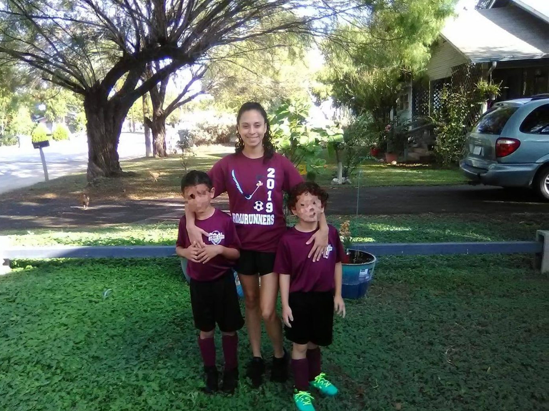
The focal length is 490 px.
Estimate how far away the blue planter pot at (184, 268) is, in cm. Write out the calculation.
Edges: (184, 258), (187, 282)
True size: about 21.5 cm
Size in pixels = sqrt((187 - 184)^2 + (282 - 258)^2) = 24 px
Distance = focal length * true size / size in pixels = 490 * 21.5 / 24 = 439.0 cm
